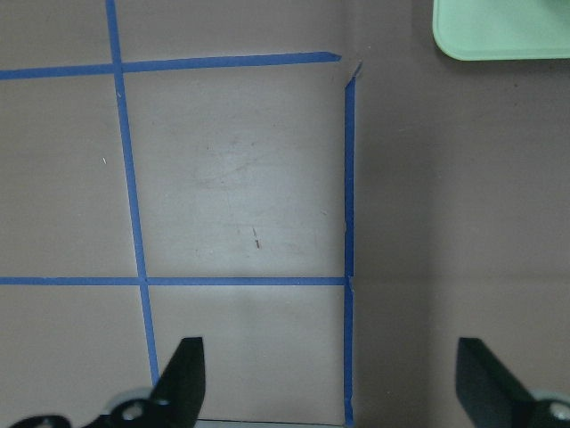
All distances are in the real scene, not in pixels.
Pixel (27, 320) and pixel (423, 89) are 54.1 cm apart.
Along the camera's viewing axis, pixel (280, 196) is 45.5 cm out.
The real-world distance between pixel (9, 78) and pixel (396, 226) is approximately 44.9 cm.
Pixel (231, 374) has a depth from the camera of 51.4 cm.
